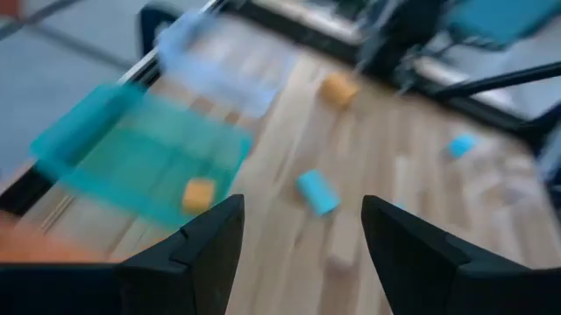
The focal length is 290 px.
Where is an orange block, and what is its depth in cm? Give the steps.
Pixel: (197, 195)
Opposite edges: (195, 212), (202, 178)
Span in pixels = sqrt((202 - 195)**2 + (212 - 178)**2) = 35 px
Real span ~ 3.9 cm
Distance from the camera = focal length * real span / span in pixels = 290 * 3.9 / 35 = 32.3 cm
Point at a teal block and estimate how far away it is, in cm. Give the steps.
Pixel: (322, 197)
Opposite edges: (304, 173), (331, 210)
Span in pixels = sqrt((331 - 304)**2 + (210 - 173)**2) = 46 px
Real span ~ 6.2 cm
Distance from the camera = focal length * real span / span in pixels = 290 * 6.2 / 46 = 39.1 cm
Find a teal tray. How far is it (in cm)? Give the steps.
Pixel: (131, 144)
Opposite edges: (117, 204), (160, 97)
Span in pixels = sqrt((160 - 117)**2 + (204 - 97)**2) = 115 px
Real span ~ 13.3 cm
Distance from the camera = focal length * real span / span in pixels = 290 * 13.3 / 115 = 33.5 cm
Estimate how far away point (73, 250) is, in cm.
26.3
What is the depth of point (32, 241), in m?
0.249
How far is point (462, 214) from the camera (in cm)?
45.0
